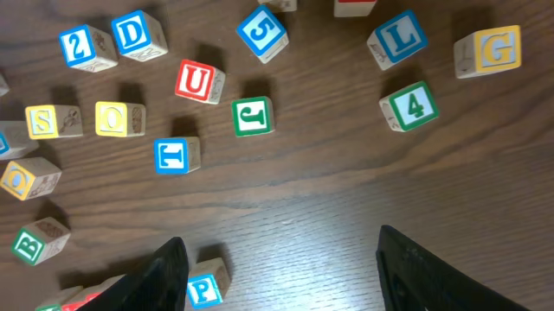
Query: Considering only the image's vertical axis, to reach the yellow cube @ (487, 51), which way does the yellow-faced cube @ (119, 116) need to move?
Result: up
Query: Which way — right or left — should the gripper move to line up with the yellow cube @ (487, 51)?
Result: right
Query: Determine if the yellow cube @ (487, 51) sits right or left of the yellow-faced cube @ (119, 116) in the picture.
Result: right
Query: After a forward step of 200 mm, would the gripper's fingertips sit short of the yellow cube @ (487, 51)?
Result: No
